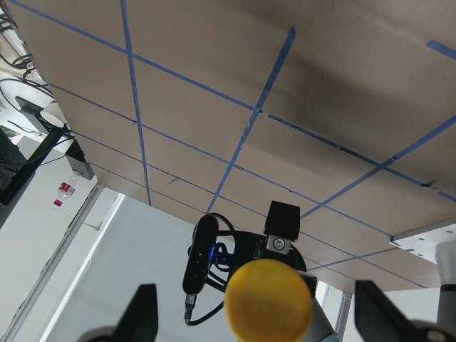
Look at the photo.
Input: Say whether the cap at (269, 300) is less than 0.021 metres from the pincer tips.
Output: yep
